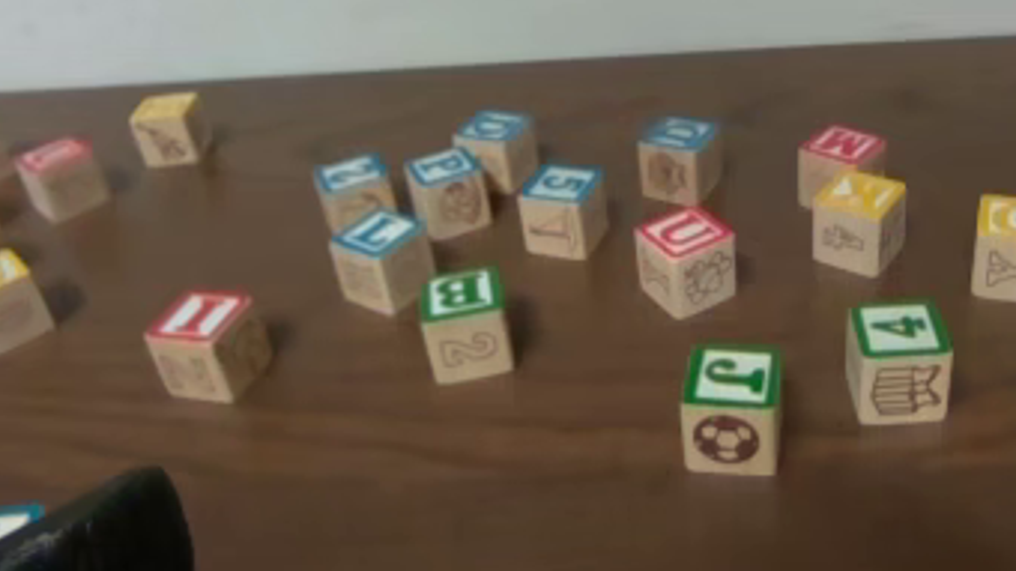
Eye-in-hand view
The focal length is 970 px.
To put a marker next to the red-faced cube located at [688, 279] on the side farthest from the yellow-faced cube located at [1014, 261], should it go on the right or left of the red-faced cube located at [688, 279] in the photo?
Left
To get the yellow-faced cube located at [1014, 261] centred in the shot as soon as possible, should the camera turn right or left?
Right
